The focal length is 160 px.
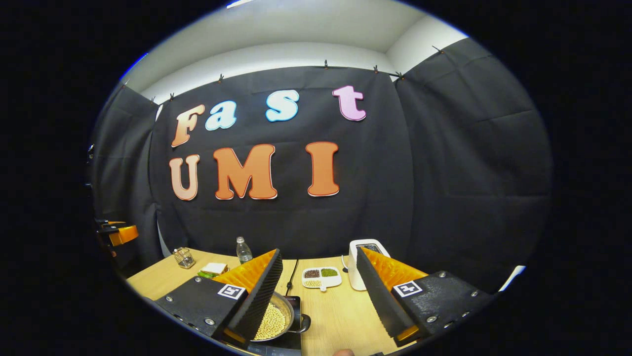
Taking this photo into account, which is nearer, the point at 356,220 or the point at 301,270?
the point at 301,270

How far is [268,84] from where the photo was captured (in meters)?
0.761

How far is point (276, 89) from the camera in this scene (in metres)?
0.763

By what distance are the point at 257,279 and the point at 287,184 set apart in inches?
26.84

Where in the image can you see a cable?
(292, 274)

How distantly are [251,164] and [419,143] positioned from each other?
3.099 feet

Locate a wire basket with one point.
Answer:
(184,257)

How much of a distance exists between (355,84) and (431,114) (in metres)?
0.514

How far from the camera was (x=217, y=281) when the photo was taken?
65 millimetres

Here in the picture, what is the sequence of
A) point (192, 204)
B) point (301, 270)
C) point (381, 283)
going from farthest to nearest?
point (192, 204), point (301, 270), point (381, 283)

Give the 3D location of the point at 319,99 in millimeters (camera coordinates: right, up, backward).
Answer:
(16, 529, -778)

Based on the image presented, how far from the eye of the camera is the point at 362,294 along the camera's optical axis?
382 mm

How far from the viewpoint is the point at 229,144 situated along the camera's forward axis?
2.409 ft

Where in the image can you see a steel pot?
(274, 320)

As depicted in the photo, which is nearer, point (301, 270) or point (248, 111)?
point (301, 270)

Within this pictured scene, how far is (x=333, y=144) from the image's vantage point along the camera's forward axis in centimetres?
77.3

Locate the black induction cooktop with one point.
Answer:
[296,302]

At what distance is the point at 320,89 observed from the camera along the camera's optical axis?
0.782 metres

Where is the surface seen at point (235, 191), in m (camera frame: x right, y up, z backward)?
(-0.424, -0.057, -0.740)

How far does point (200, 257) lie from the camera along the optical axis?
0.603 meters

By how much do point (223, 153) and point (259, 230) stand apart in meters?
0.506
